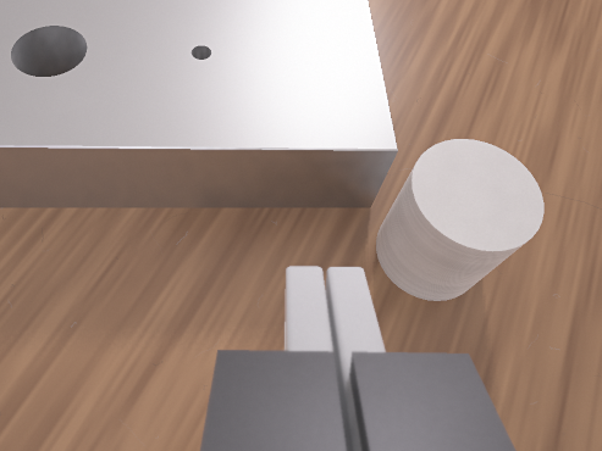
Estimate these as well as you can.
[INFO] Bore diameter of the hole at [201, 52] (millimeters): 8 millimeters
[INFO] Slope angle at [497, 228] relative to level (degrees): 0 degrees
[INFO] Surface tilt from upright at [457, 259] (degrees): 0 degrees
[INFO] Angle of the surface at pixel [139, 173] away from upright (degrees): 0 degrees
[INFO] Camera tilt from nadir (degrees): 29 degrees
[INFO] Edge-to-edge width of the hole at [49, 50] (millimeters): 27 millimeters
